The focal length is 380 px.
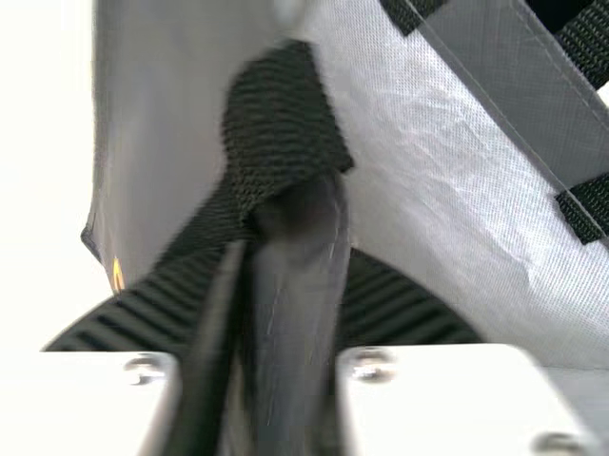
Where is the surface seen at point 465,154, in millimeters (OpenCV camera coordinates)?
(87, -40, 202)

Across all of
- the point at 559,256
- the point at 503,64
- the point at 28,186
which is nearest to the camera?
the point at 503,64

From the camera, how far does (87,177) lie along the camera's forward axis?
424mm

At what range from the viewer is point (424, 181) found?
0.23 m

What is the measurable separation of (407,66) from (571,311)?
16.5cm

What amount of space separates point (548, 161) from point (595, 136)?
21 mm

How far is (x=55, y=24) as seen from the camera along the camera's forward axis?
460 millimetres

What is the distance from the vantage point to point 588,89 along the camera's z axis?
0.15 meters

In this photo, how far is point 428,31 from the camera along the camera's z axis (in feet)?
0.59

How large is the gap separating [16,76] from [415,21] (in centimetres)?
45.7

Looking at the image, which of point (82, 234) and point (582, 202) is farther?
point (82, 234)

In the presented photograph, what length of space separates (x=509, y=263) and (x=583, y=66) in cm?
11.3

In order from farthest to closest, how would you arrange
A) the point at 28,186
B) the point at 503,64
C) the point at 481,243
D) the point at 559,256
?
the point at 28,186 > the point at 481,243 > the point at 559,256 > the point at 503,64

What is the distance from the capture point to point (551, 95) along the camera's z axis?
159 millimetres

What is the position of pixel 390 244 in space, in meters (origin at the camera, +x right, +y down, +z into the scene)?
(0.063, 0.013, 0.275)

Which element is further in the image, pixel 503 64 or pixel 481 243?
pixel 481 243

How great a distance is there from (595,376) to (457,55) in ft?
0.66

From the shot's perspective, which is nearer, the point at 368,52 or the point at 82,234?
the point at 368,52

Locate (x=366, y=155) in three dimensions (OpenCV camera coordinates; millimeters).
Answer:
(41, -48, 249)

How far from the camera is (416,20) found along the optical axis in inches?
7.16

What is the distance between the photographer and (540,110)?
6.53 inches

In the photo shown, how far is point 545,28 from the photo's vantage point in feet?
0.49
